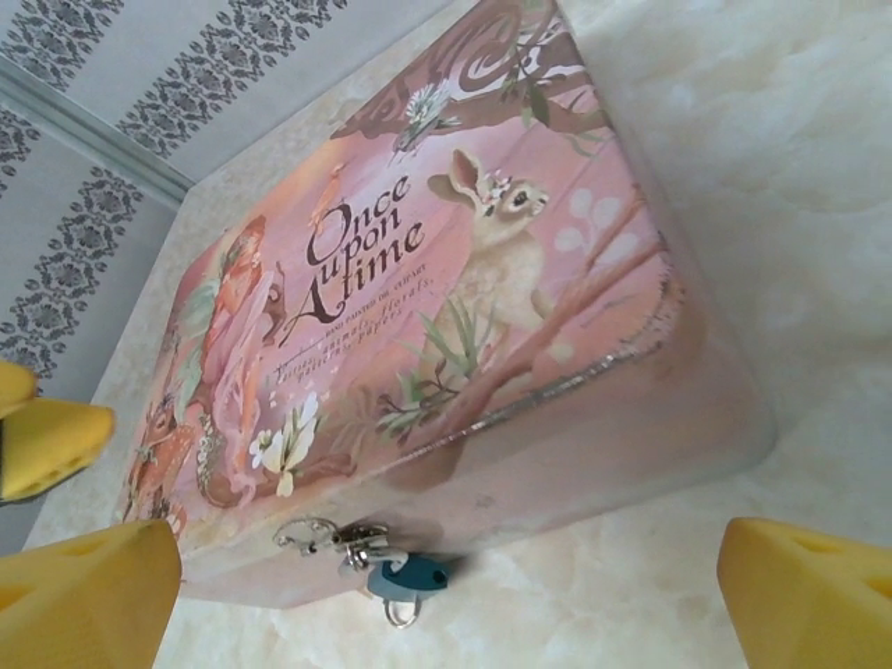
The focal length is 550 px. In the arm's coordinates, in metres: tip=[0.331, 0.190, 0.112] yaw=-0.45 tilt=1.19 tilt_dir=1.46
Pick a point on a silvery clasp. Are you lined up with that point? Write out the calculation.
Silvery clasp: pixel (324, 535)
Going straight down, the gripper lands at: (675, 616)
Offset right in the image ≈ -0.073 m
Offset up in the image ≈ 0.022 m
Image right, in the arm's axes = (cos(yaw), sin(yaw)) = (cos(-0.45), sin(-0.45)) = (0.900, -0.435)
Image up, in the arm's axes = (-sin(yaw), cos(yaw)) = (0.435, 0.900)
Move = offset right × image right + offset up × image up = -0.073 × (0.900, -0.435) + 0.022 × (0.435, 0.900) = (-0.056, 0.052) m
Target = tip + move = (0.331, 0.190) + (-0.056, 0.052) = (0.275, 0.242) m
Length of the move = √((-0.056)² + 0.052²) = 0.076 m
Lined up (within 0.02 m)? 0.076 ≥ 0.02, so no
